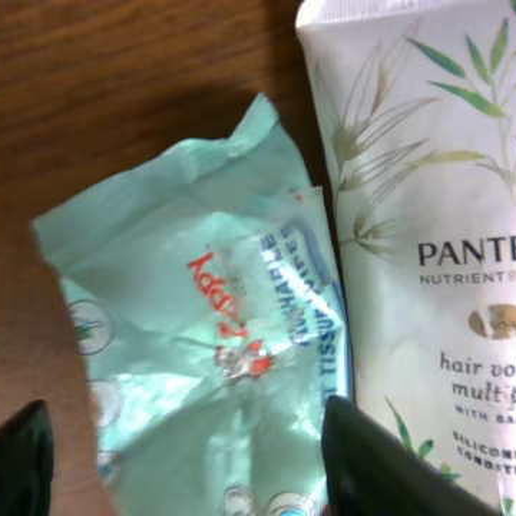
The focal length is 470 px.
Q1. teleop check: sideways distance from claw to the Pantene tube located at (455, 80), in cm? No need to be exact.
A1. That's 6 cm right.

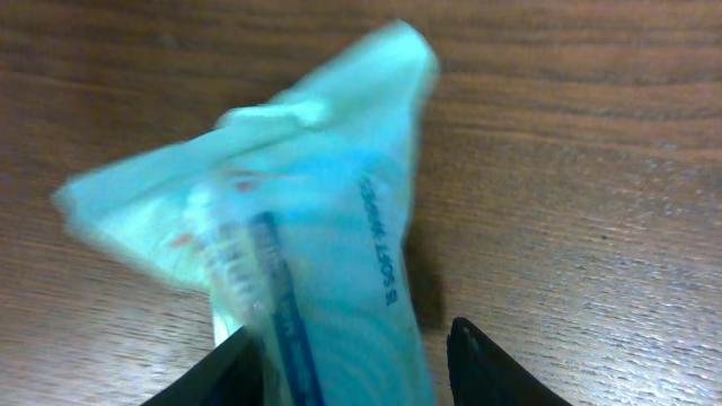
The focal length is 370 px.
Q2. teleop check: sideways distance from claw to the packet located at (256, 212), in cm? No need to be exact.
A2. That's 2 cm left.

